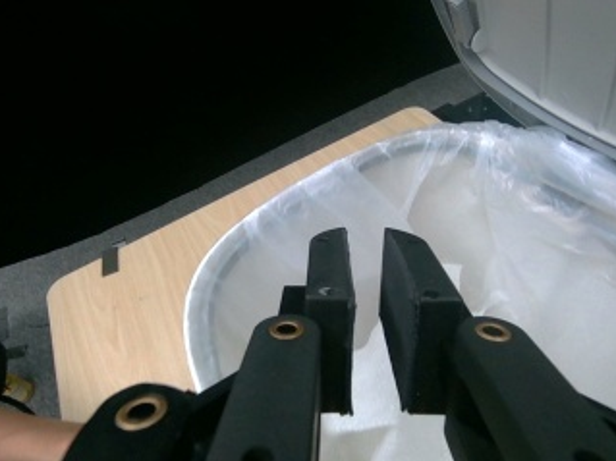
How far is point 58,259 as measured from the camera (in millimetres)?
1542

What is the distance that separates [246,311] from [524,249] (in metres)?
0.16

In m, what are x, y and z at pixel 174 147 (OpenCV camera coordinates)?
(-0.402, -0.252, 1.283)

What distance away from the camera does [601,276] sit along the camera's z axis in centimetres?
20.1

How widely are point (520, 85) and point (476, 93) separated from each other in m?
1.61

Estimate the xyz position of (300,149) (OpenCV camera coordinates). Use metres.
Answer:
(-0.026, -0.296, 1.537)

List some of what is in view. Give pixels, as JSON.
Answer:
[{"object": "clear liner", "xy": [541, 222]}]

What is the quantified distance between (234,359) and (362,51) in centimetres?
137.0

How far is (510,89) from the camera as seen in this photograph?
221mm

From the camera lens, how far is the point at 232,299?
0.22 m

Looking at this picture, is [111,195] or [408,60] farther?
[408,60]

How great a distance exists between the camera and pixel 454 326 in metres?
0.07

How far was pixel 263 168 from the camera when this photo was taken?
1503 millimetres

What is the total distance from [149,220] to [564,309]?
4.603 feet

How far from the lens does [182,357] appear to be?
456 mm

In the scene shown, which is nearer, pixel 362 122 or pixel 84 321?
pixel 84 321

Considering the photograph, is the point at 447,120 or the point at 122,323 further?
the point at 447,120

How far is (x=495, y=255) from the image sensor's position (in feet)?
0.87
